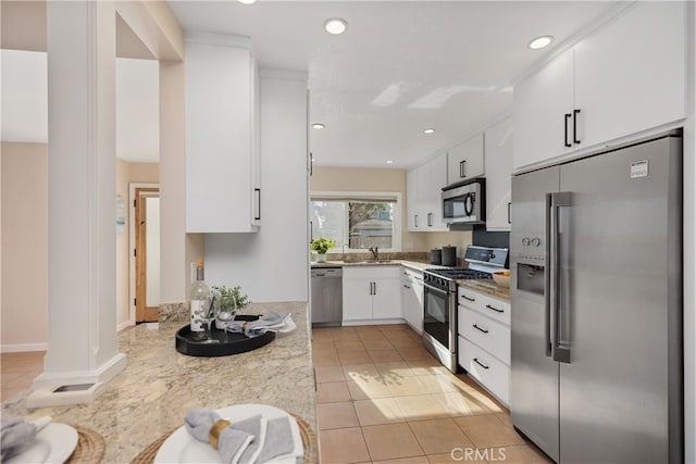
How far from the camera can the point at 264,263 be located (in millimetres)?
2105

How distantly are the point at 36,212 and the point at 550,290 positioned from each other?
16.7 ft

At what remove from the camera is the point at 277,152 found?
212 centimetres

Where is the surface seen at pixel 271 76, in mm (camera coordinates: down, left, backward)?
(-991, 489, -2100)

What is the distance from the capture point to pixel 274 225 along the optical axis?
2.12 metres

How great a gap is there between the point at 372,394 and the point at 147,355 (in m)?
1.88

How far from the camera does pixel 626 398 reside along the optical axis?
1406mm

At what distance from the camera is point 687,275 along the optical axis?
4.02ft

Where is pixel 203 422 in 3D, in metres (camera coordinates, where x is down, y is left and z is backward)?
(0.42, 0.32, -0.73)

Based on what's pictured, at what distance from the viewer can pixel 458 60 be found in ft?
6.45

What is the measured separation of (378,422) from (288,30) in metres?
2.46

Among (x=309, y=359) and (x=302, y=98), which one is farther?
(x=302, y=98)

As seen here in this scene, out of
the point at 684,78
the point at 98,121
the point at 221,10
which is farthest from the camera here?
the point at 221,10

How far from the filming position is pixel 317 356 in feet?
11.3

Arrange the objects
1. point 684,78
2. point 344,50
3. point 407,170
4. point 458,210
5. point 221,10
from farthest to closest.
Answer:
point 407,170, point 458,210, point 344,50, point 221,10, point 684,78

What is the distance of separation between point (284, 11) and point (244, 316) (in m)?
1.49

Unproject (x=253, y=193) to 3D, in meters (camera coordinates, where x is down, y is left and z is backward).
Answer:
(-0.21, 0.51, -1.79)

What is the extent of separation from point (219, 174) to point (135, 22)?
696mm

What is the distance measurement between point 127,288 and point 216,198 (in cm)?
404

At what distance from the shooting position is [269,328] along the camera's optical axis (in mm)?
1427

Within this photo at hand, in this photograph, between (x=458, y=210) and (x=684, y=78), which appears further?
(x=458, y=210)

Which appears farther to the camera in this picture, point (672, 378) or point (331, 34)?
point (331, 34)

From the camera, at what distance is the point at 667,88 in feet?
4.16
